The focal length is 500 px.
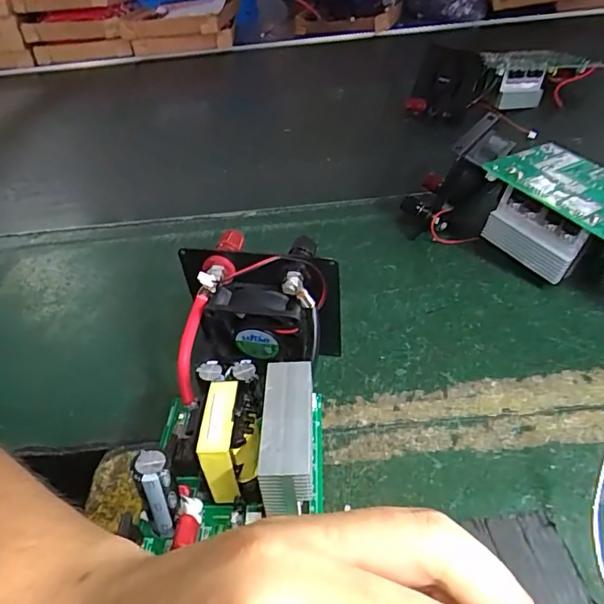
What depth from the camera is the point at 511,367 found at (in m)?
0.33

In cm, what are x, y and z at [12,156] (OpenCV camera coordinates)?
(-74.4, -37.3, 128.8)

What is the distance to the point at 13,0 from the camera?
1.12 m

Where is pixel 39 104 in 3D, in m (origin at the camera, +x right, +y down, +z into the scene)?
(-0.644, -0.484, 1.238)

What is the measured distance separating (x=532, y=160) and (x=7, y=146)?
4.308ft

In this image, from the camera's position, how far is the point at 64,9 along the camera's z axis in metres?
1.12

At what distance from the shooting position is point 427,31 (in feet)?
3.71

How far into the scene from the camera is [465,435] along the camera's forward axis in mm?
290

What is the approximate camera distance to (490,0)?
1084 mm

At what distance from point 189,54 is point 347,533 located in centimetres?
123.5

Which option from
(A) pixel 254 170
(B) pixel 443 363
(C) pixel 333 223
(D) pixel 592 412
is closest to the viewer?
(D) pixel 592 412

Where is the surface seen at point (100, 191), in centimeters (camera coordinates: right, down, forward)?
(-51.6, -28.1, 128.8)

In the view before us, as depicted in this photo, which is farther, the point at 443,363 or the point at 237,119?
the point at 237,119

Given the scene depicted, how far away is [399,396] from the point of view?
0.32 m

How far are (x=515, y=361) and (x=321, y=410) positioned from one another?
0.13 metres

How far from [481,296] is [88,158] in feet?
3.83

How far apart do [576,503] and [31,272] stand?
457mm

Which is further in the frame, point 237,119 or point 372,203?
point 237,119

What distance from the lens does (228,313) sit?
30.3 centimetres

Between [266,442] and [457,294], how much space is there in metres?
0.22

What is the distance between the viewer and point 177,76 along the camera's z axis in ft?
3.90

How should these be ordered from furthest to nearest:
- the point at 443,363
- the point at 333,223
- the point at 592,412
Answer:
the point at 333,223
the point at 443,363
the point at 592,412
